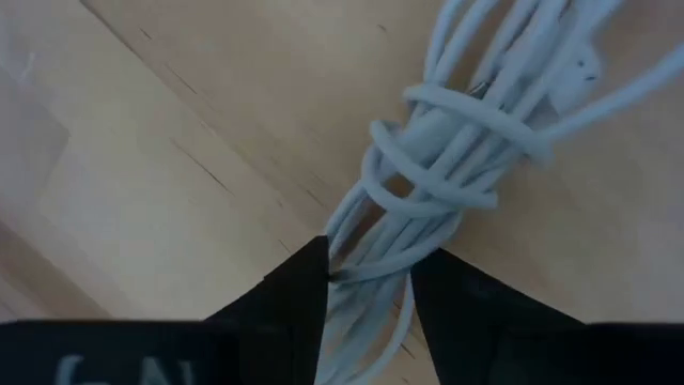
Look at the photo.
[request] What's the range from the camera to pixel (232, 25)?
a. 10.9 cm b. 15.6 cm
[reply] a
[request] Pixel (125, 282) and pixel (340, 135): which one is nearer to the camera?
a. pixel (340, 135) b. pixel (125, 282)
[reply] a
[request] Depth to pixel (522, 222), please.
a. 6.7 cm b. 15.1 cm c. 22.7 cm d. 10.0 cm
[reply] d
[request] Please report how much more distance separates the camera from pixel (91, 312) than from pixel (433, 336).
a. 2.0 cm b. 3.9 cm c. 13.7 cm d. 7.3 cm
[reply] d
[request] What is the depth value of pixel (475, 237)?
a. 10.5 cm b. 5.1 cm
[reply] a
[request] distance pixel (232, 25) and pixel (475, 237)
a. 6.9 cm b. 10.1 cm
[reply] b
